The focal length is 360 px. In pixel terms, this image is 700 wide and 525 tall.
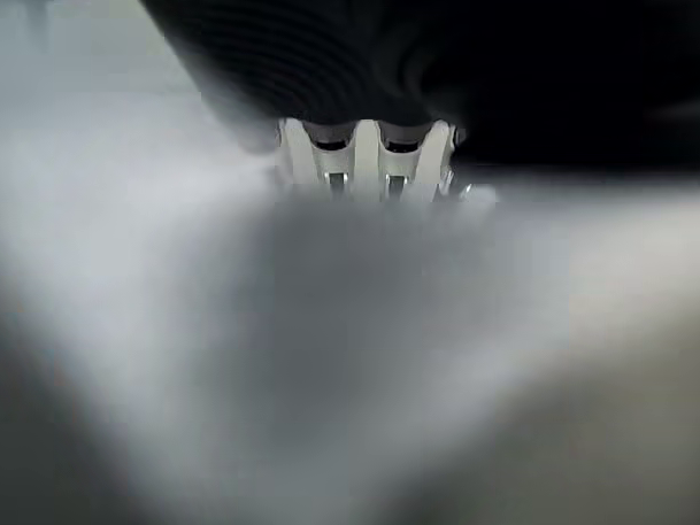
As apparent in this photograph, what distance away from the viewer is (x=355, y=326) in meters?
0.166

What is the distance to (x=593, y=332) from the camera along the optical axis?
0.540ft

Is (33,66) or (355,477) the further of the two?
(33,66)

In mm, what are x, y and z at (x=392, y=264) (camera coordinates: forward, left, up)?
(171, -20, -1)

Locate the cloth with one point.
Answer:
[348,360]

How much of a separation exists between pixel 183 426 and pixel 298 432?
0.050 meters

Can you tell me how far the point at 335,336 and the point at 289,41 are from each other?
12.4 centimetres

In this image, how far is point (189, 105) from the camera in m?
0.189

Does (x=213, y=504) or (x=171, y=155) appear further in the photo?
(x=171, y=155)

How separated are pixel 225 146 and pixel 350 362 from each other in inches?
4.78

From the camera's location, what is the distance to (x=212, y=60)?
0.073 meters

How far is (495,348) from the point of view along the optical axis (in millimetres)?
163

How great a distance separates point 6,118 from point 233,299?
153mm

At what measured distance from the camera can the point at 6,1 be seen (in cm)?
20.1

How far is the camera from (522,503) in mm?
152

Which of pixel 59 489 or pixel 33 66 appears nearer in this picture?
pixel 59 489

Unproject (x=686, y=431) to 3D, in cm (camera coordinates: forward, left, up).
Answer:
(15.7, -15.3, -7.7)

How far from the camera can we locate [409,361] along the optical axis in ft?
0.534
